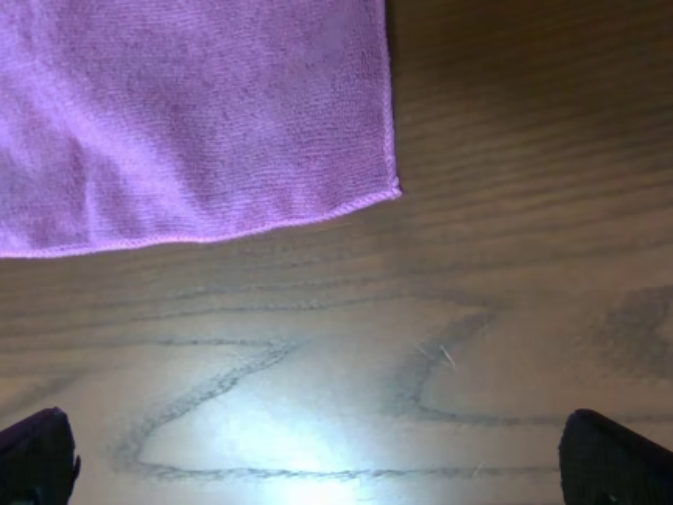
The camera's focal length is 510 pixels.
how much further does the gripper need to advance to be level with the purple cloth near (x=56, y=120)
a. 15.7 centimetres
b. 6.3 centimetres
c. 9.9 centimetres
d. 24.7 centimetres
a
Operator question: how far should I jog the arm left/right and up/down to center on the purple cloth?
a. left: 11.3 centimetres; up: 3.7 centimetres
b. right: 11.3 centimetres; up: 3.7 centimetres
c. right: 11.3 centimetres; down: 3.7 centimetres
d. left: 11.3 centimetres; down: 3.7 centimetres
a
